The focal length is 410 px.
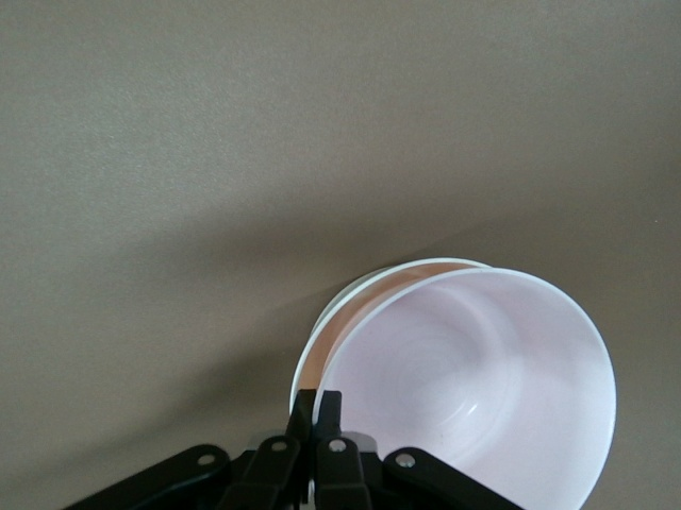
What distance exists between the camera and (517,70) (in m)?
0.19

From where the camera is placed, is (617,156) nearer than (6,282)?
No

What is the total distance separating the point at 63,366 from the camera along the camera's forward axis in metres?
0.17

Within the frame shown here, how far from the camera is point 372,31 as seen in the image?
0.18 metres

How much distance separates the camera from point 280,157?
0.18m

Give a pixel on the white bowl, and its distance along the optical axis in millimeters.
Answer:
(356, 290), 174 millimeters

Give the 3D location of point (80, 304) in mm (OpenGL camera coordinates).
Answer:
(-111, -19, -172)

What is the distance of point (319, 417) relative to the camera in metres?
0.14

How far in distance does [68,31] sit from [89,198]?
2.44 inches

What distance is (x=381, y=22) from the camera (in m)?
0.18

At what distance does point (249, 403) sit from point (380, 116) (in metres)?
0.15

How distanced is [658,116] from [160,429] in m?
0.30

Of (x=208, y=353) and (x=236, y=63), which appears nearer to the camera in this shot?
(x=236, y=63)

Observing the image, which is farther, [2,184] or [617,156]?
[617,156]

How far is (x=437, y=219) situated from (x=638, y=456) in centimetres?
21.3

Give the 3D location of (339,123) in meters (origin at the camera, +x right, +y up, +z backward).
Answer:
(-0.002, 0.060, -0.180)

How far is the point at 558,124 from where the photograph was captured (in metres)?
0.20

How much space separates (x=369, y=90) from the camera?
181 mm
